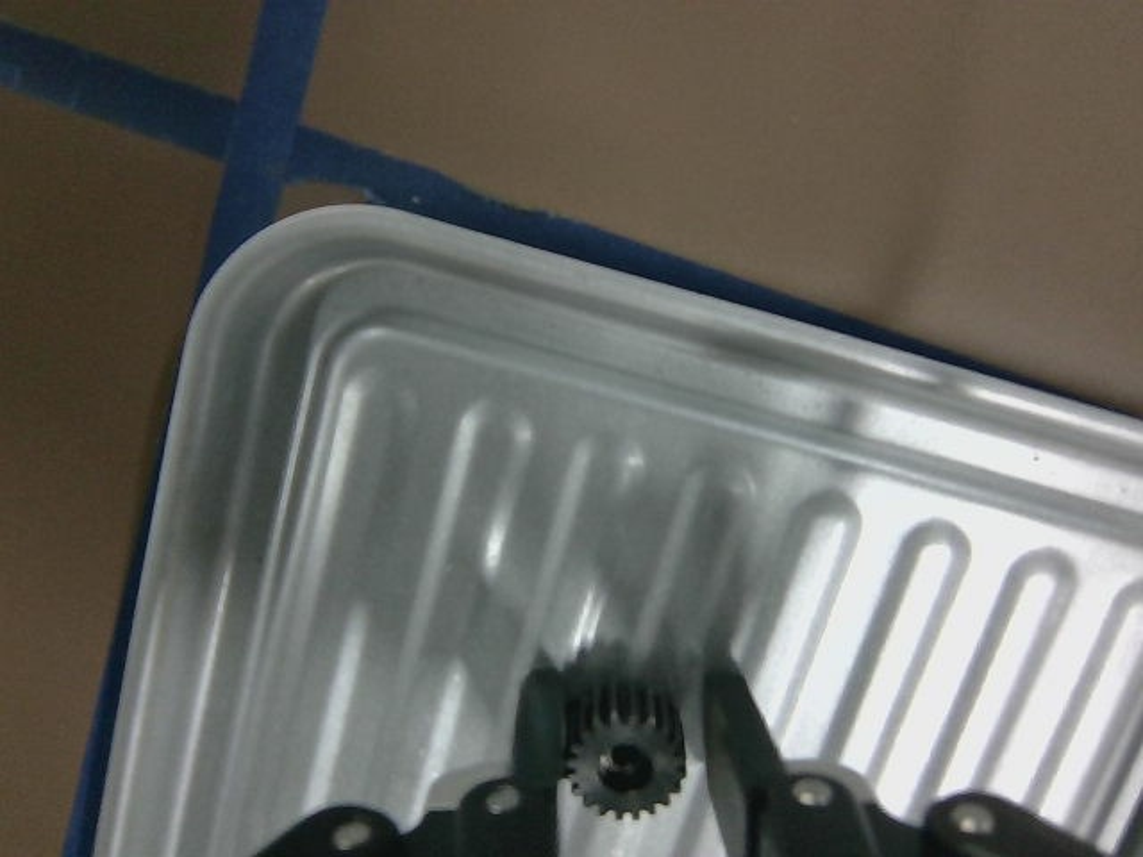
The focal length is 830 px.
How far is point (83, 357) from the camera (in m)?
0.14
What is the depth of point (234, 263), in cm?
12.6
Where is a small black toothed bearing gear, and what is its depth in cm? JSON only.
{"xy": [625, 727], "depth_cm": 14.2}
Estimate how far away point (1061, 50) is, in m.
0.13
